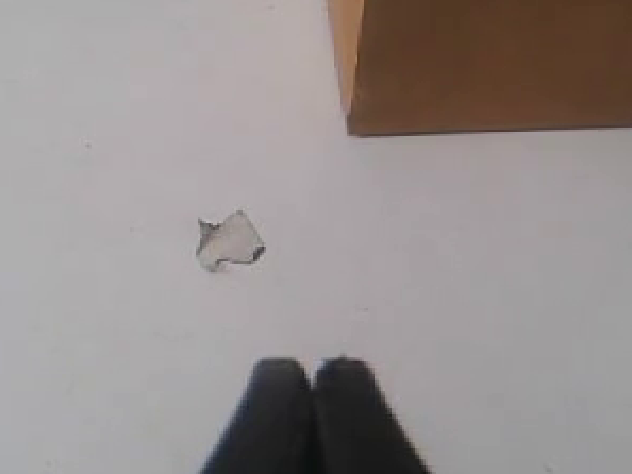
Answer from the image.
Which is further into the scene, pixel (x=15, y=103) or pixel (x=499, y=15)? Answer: Pixel (x=15, y=103)
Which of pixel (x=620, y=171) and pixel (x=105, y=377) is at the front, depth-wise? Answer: Pixel (x=105, y=377)
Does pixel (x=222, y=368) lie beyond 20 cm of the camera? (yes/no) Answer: Yes
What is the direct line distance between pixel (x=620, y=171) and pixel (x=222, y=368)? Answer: 16.1 cm
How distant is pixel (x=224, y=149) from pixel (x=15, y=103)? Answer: 8.4 cm
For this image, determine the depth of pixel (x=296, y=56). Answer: 41.2 cm
